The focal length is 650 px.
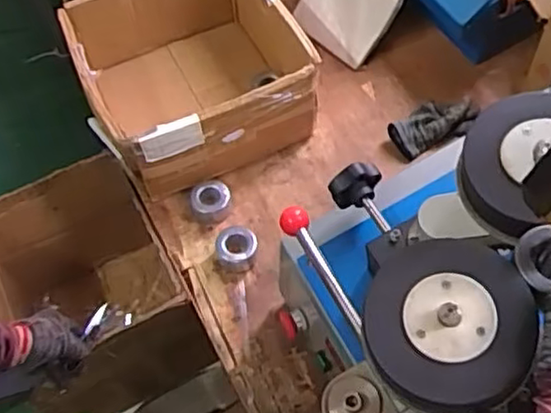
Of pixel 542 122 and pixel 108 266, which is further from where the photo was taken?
pixel 108 266

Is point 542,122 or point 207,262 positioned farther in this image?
point 207,262

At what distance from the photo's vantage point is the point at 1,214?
3.550ft

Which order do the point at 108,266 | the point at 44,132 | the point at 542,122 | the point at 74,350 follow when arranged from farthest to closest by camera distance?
the point at 44,132
the point at 108,266
the point at 74,350
the point at 542,122

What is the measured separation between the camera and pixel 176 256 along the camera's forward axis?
998 mm

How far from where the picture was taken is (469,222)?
637 millimetres

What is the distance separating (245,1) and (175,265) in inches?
18.80

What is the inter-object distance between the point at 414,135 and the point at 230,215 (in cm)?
33.5

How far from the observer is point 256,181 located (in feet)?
3.480

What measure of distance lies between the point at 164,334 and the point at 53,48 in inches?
50.94

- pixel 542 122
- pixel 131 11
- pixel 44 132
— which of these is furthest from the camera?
pixel 44 132

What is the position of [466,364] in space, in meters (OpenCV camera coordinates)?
(0.144, 0.120, 0.485)

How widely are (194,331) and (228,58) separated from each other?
0.500m

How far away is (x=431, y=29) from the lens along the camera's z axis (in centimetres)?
117.7

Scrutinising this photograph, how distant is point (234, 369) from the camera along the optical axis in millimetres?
909

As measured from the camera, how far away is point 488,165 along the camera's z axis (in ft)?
1.799

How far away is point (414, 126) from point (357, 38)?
209 millimetres

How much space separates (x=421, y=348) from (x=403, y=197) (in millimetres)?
329

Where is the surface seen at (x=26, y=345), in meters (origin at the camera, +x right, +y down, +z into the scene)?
(-0.264, 0.147, 0.696)

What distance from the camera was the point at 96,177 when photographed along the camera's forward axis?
3.626 feet

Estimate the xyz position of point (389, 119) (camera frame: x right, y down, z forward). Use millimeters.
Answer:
(198, -151, 1117)

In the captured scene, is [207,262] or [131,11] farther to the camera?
[131,11]

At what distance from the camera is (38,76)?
2.039 meters
